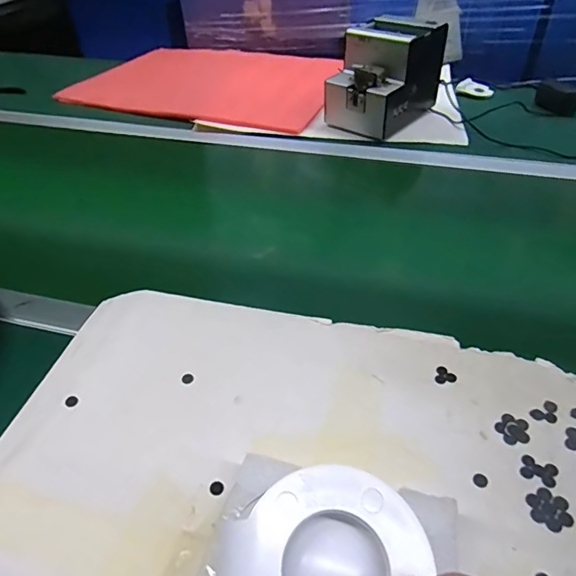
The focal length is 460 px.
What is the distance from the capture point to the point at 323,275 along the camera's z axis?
4.564 feet

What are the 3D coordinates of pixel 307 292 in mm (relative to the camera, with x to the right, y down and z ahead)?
(61, 14, 1423)

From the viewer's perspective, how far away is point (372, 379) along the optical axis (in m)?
0.415

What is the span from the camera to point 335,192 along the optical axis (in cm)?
130.3

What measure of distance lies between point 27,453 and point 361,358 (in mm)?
296

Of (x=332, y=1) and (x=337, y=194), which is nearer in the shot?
(x=332, y=1)

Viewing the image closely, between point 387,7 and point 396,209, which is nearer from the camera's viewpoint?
point 387,7

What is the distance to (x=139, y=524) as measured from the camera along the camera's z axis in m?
0.331

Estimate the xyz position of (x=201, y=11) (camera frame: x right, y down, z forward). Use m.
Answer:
(-0.209, -0.669, 1.111)

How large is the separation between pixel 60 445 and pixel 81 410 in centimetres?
3.4

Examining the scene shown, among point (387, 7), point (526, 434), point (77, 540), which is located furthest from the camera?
point (387, 7)

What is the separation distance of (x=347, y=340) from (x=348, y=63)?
1.833 ft

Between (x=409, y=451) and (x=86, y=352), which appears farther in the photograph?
(x=86, y=352)

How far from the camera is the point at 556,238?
1.210 m

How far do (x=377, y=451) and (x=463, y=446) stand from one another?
0.072m

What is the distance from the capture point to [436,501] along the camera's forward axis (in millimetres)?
303

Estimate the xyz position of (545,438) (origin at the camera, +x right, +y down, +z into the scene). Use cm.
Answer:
(20.8, 12.1, 37.1)

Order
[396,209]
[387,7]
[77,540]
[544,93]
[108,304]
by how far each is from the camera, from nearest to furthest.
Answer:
[77,540], [108,304], [544,93], [387,7], [396,209]

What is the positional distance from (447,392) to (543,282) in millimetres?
1006

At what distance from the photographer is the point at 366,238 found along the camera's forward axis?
1.332 m

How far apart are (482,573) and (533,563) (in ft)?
0.120

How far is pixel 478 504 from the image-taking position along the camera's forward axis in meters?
0.332

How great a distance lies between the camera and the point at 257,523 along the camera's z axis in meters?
0.208
